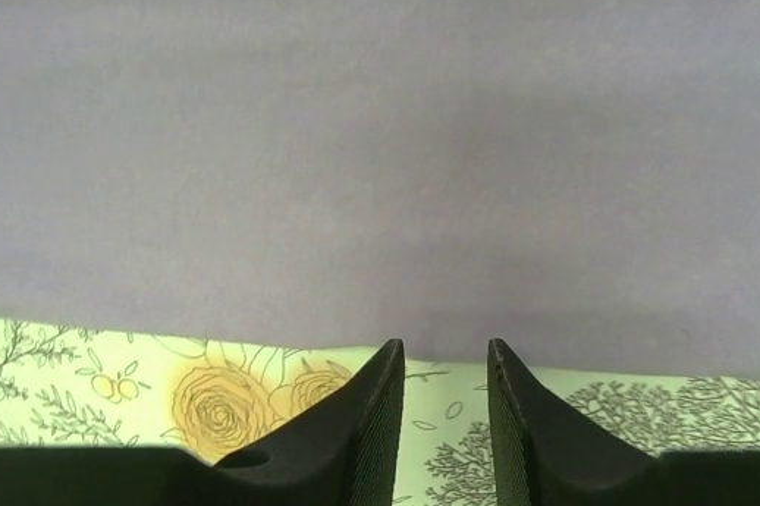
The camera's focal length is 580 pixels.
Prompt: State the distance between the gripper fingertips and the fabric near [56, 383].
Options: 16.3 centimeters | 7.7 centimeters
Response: 16.3 centimeters

